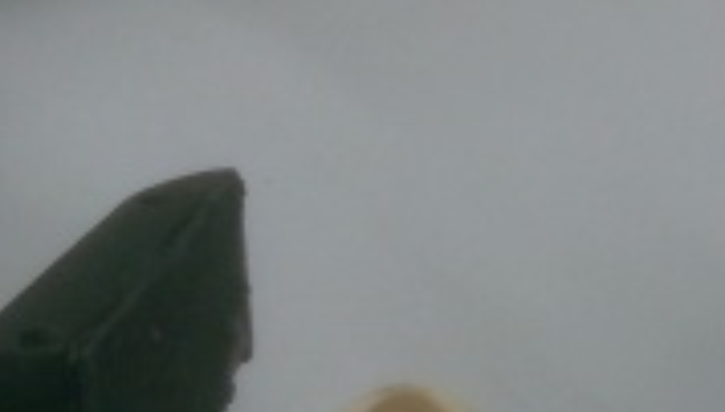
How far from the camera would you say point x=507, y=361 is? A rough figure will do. approximately 21 cm
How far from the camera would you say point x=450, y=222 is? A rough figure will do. approximately 24 cm
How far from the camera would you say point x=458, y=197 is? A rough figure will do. approximately 25 cm
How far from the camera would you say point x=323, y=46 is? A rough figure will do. approximately 29 cm
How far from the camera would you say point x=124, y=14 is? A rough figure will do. approximately 30 cm
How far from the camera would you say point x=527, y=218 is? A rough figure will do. approximately 24 cm
